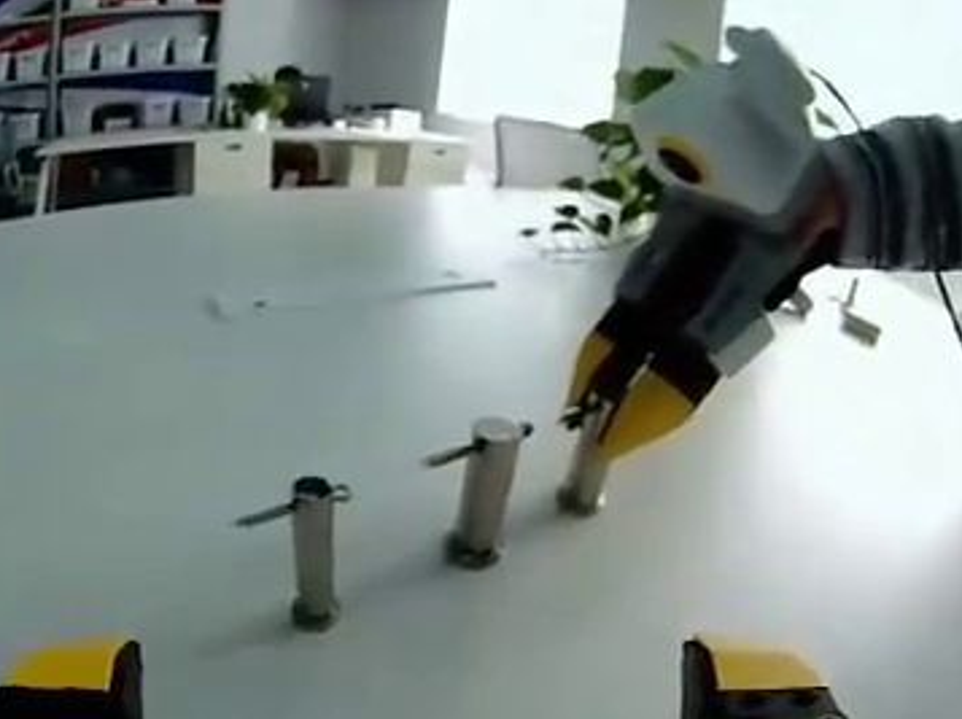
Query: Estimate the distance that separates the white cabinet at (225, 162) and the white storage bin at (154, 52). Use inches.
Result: 95.7
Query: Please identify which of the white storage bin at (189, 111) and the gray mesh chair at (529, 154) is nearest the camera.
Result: gray mesh chair
